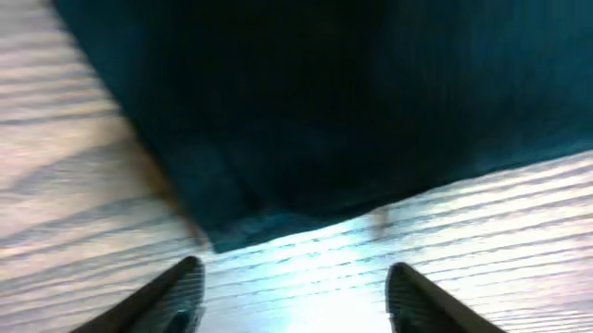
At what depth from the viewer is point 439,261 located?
10.9 centimetres

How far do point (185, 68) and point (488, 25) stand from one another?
0.068m

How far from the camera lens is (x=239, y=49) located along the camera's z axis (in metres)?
0.067

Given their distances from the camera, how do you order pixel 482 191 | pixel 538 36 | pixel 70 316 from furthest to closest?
pixel 70 316 → pixel 482 191 → pixel 538 36

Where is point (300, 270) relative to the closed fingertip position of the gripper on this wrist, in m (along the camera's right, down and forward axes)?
(0.002, 0.004, 0.014)

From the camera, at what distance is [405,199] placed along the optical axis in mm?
92

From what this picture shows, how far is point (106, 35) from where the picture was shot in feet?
0.210

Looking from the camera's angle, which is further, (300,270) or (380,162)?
(300,270)

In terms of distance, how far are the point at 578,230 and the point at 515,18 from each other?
0.083m

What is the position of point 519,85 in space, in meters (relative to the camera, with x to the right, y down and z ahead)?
(0.055, -0.020, 0.074)

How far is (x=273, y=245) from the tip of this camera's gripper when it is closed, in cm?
1.2

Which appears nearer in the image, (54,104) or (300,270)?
(54,104)

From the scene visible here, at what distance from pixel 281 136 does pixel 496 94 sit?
0.181ft

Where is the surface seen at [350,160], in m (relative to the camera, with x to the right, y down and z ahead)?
(0.015, -0.002, 0.084)

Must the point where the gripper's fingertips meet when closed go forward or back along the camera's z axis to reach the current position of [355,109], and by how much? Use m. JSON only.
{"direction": "back", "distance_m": 0.019}

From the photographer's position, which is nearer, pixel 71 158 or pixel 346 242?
pixel 71 158

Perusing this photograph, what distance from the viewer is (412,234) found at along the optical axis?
10.1 cm

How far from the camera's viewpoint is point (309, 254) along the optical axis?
0.104 metres

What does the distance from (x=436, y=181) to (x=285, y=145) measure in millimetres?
46

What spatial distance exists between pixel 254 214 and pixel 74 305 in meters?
0.087

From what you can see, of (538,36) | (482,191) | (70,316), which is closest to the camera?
(538,36)

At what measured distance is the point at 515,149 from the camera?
83mm

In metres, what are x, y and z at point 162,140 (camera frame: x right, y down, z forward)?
(-0.035, -0.007, 0.078)

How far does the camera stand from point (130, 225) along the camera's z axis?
3.68 inches

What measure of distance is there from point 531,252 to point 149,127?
0.440 feet

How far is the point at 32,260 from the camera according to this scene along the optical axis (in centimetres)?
10.0

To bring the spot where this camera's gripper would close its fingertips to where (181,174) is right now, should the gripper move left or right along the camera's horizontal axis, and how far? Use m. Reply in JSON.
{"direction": "left", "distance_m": 0.032}
